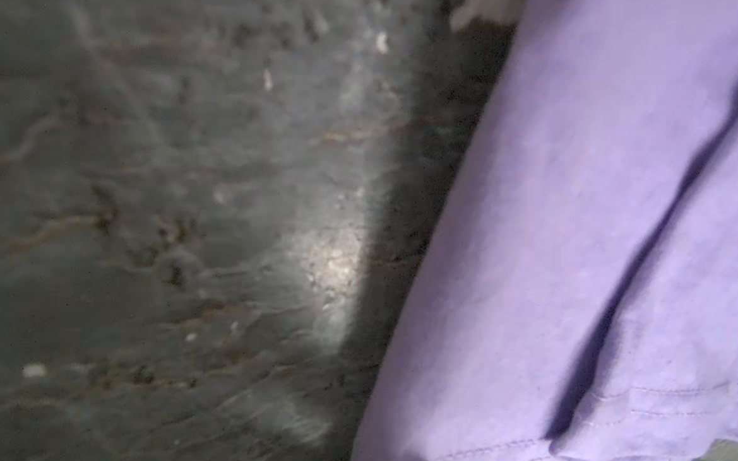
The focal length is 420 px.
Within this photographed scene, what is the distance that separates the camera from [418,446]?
0.084m

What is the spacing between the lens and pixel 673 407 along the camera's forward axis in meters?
0.108

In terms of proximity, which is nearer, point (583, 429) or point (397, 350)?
point (397, 350)

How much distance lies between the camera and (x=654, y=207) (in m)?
0.080

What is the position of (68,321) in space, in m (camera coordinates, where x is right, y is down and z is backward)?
(-0.039, 0.011, -0.055)

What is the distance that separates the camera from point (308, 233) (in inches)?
2.53

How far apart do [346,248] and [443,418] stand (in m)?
0.043

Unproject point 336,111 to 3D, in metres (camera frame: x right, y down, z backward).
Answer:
(-0.004, -0.015, -0.059)

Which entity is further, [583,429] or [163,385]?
[583,429]

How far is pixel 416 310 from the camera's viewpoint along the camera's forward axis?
0.073 m

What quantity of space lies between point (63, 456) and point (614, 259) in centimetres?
10.0

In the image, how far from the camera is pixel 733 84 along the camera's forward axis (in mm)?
73

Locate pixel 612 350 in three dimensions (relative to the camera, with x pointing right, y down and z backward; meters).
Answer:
(0.055, 0.026, -0.092)

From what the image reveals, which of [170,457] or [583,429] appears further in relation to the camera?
[583,429]

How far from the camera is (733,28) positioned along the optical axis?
0.068 metres

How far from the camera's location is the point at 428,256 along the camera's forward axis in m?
0.072

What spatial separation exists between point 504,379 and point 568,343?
1.6cm

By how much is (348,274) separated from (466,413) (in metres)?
0.044

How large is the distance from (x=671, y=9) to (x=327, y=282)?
0.064m

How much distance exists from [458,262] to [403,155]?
19mm

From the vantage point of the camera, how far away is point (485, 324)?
79 mm
